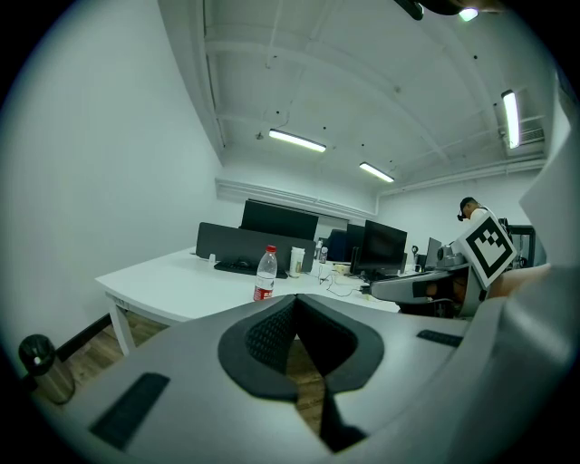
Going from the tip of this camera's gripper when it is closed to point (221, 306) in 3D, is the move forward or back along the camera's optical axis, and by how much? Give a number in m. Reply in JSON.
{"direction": "forward", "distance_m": 0.289}

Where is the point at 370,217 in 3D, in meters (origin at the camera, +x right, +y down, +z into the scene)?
(2.675, -0.430, 4.262)

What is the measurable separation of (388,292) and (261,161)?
4053 millimetres

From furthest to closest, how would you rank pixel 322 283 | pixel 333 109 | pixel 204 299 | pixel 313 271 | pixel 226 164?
pixel 226 164 > pixel 333 109 > pixel 313 271 > pixel 322 283 > pixel 204 299

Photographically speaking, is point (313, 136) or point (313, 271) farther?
point (313, 136)

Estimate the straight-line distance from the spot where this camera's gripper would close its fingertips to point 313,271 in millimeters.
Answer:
1042

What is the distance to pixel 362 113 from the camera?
200.8cm

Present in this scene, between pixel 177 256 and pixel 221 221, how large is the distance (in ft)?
9.707

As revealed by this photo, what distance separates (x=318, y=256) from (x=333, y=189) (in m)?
2.924

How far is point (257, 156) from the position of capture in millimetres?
3518

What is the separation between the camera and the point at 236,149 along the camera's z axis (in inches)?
133.06

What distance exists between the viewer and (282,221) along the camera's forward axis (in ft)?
3.544

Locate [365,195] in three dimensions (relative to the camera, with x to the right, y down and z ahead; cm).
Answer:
(257.1, -122.3, 432.2)

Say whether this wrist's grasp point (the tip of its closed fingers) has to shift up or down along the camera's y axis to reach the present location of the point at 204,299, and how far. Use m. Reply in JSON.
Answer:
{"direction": "down", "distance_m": 0.190}

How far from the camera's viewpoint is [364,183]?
4334 mm

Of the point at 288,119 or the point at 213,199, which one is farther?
the point at 213,199

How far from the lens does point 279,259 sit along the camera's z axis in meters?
0.937

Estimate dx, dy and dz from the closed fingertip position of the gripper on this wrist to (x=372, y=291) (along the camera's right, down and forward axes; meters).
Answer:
(0.101, 0.028, 0.049)

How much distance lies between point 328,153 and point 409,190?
2.700m

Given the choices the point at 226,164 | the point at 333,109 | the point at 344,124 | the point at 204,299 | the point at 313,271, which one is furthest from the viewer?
the point at 226,164

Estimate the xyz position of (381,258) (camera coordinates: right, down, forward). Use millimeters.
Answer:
(742, 233, 1003)

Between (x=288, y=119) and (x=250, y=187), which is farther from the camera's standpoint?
(x=250, y=187)

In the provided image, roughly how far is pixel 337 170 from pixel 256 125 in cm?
273.3

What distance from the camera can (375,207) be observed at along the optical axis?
14.131ft

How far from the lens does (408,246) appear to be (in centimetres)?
305.7

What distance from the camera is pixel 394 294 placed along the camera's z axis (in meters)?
0.135

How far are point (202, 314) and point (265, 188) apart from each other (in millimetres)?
3345
